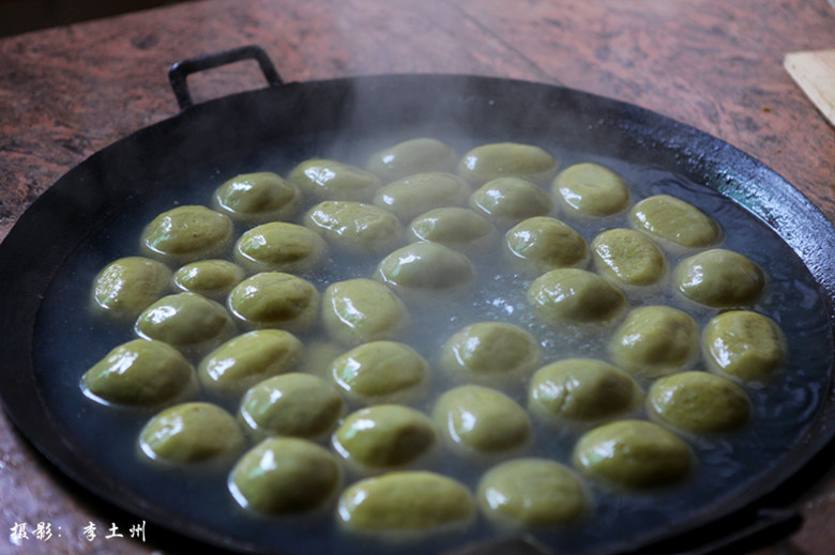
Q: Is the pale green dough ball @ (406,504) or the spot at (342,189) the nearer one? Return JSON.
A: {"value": "pale green dough ball @ (406,504)"}
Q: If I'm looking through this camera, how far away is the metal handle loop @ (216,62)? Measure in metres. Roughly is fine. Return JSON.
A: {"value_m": 1.00}
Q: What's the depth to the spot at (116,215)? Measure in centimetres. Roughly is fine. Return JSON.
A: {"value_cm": 94}
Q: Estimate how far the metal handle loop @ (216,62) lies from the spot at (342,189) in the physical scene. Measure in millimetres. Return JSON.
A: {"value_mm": 158}
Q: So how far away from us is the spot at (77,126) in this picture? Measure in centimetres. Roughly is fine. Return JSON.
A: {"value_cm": 105}
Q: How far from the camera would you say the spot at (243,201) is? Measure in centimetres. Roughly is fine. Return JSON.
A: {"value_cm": 94}
